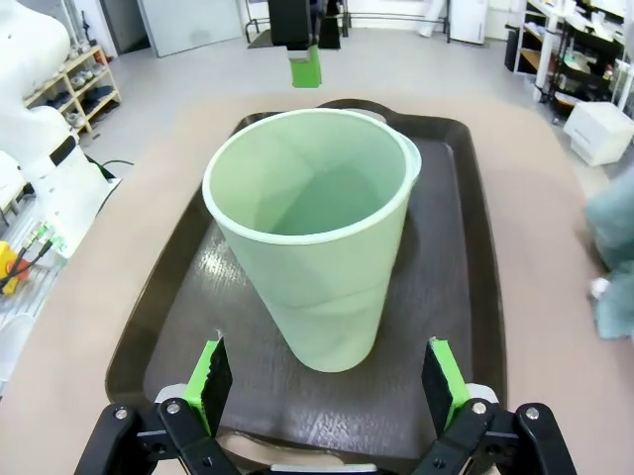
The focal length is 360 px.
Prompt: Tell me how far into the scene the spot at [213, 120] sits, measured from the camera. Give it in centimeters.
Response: 51.0 centimeters

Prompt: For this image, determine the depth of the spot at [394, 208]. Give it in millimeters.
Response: 125 millimeters

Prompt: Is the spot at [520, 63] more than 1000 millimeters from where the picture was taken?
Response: Yes

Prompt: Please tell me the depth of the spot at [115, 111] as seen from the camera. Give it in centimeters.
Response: 261.3 centimeters

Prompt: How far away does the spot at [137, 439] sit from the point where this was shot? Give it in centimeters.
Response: 8.1 centimeters

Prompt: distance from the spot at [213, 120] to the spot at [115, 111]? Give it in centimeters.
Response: 282.2 centimeters

